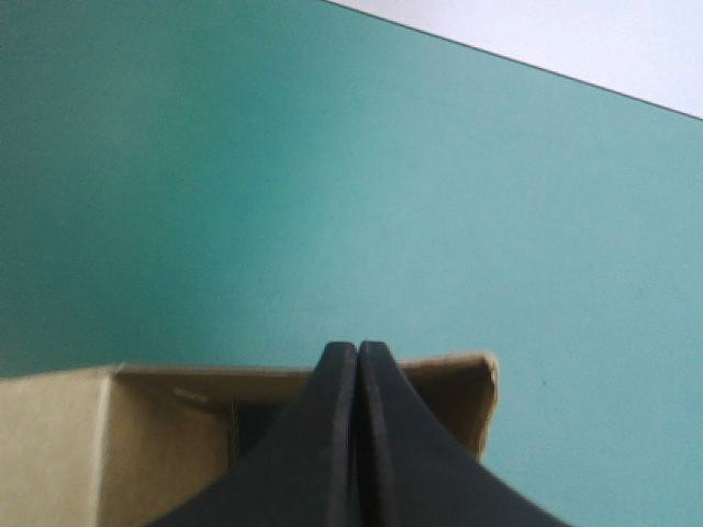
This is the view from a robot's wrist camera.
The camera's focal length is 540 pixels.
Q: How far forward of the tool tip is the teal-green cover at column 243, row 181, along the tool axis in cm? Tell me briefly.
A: 25 centimetres from the fingertips.
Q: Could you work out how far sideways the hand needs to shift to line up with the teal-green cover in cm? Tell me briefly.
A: Roughly 7 centimetres to the left.
